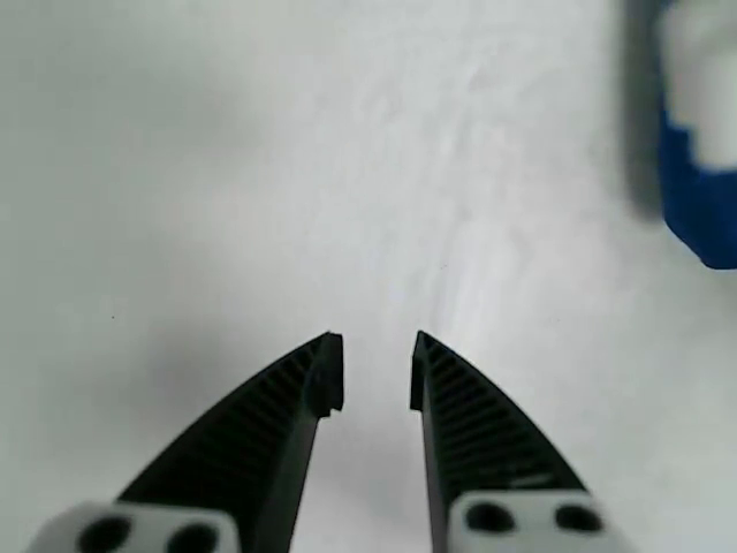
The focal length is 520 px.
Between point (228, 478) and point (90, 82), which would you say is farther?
point (90, 82)

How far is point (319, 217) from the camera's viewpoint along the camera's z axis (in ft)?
0.669

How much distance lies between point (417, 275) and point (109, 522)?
5.84 inches

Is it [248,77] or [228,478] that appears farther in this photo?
[248,77]

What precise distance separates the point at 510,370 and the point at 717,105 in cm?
12.0

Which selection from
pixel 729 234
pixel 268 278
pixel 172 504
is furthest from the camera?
pixel 268 278

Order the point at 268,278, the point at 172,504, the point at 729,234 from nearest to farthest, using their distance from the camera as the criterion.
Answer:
1. the point at 172,504
2. the point at 729,234
3. the point at 268,278

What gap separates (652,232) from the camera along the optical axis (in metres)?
0.194

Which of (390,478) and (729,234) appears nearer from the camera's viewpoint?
(729,234)

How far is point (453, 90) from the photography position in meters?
0.187

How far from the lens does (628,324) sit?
20.3 cm

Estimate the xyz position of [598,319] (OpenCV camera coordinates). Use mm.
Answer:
(90, 17, 204)

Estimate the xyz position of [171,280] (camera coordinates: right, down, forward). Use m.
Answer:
(-0.082, 0.002, 0.216)

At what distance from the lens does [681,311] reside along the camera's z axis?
0.200 m

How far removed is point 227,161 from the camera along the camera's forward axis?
202 millimetres

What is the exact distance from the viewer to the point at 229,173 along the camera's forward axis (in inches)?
7.98

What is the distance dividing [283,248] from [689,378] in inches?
6.65

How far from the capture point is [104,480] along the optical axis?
245 mm

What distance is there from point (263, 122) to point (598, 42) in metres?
0.122

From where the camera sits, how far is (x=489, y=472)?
8.6cm

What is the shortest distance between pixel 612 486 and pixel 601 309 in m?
0.080

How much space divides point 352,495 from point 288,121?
6.44 inches

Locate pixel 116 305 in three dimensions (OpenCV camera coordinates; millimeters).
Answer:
(-106, 13, 221)
